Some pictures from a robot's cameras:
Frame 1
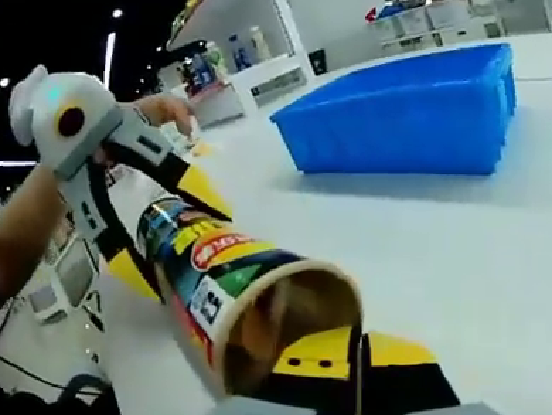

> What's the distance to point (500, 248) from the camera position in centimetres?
About 12.4 cm
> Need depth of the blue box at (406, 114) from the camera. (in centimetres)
About 19.5 cm
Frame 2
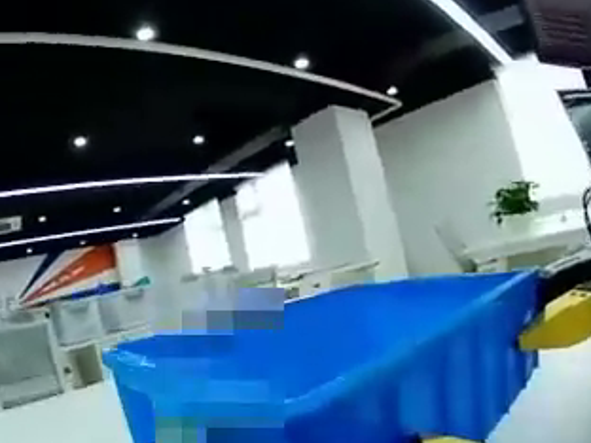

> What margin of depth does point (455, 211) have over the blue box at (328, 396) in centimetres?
About 470.9 cm
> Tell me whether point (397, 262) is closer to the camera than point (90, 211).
Yes
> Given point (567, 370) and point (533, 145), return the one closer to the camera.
Point (567, 370)
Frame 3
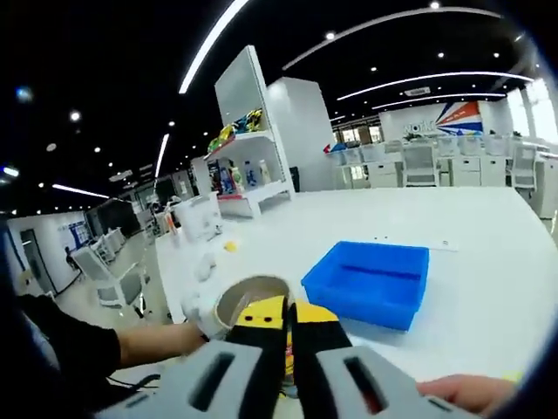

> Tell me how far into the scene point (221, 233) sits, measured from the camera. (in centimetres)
About 103.2 cm
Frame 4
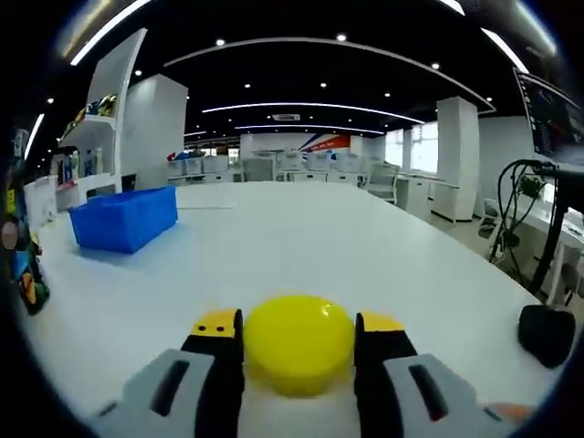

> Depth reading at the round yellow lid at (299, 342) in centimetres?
About 7.8 cm
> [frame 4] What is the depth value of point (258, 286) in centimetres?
About 18.3 cm
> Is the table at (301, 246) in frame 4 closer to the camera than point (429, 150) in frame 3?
Yes
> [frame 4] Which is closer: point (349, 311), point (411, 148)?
Point (349, 311)
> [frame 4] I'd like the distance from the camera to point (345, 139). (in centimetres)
About 593.8 cm
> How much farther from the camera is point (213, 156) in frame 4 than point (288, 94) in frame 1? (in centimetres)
119.8 cm
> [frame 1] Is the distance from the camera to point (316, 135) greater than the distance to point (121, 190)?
No
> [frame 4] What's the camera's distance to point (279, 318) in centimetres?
About 9.0 cm
